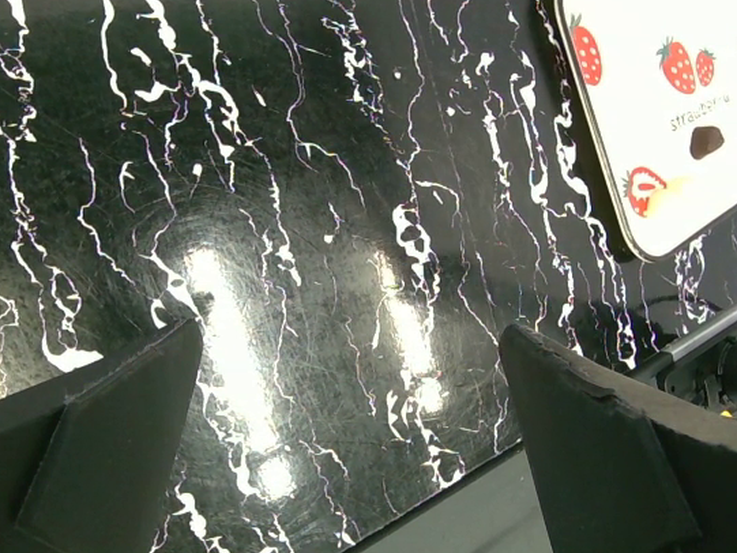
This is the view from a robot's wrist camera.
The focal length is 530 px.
further back: pixel (307,429) or pixel (587,421) ... pixel (307,429)
further back: pixel (25,417) or pixel (49,128) ... pixel (49,128)
further back: pixel (617,219) or pixel (89,481) ... pixel (617,219)
viewer distance to pixel (654,501) ... 8 centimetres
distance between pixel (587,421) and pixel (307,429) ... 26 centimetres
real distance pixel (89,481) to pixel (49,128) ... 24 centimetres
estimated 3D distance, pixel (25,417) to pixel (617,219) ... 48 centimetres
